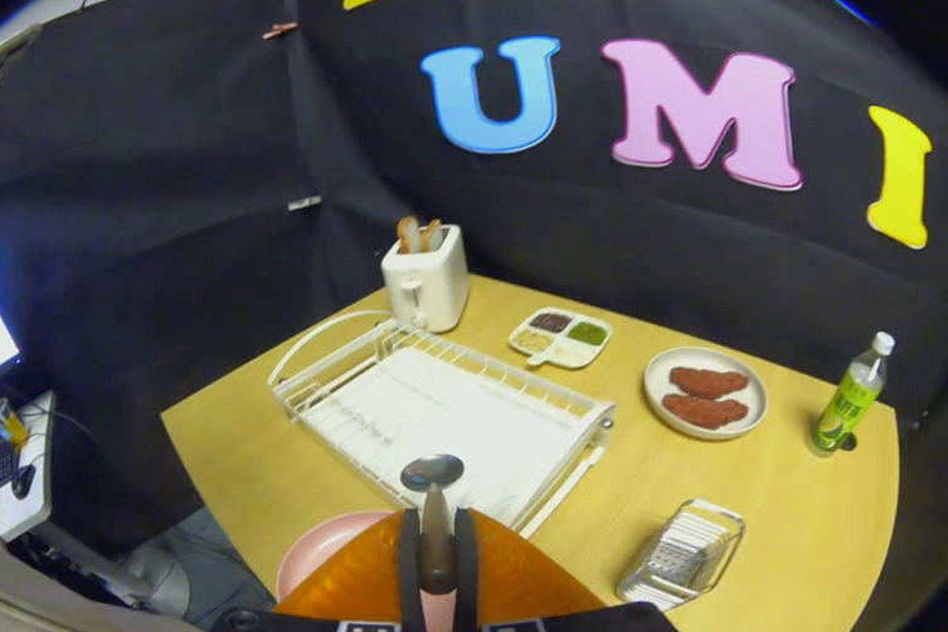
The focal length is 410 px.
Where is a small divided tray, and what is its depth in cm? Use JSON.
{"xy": [562, 338], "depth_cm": 66.4}
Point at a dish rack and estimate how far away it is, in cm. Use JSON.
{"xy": [444, 410], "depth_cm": 55.9}
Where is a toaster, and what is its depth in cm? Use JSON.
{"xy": [424, 276], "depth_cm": 67.3}
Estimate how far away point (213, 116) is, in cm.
74.7
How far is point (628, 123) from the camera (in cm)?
55.7
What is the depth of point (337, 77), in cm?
85.8
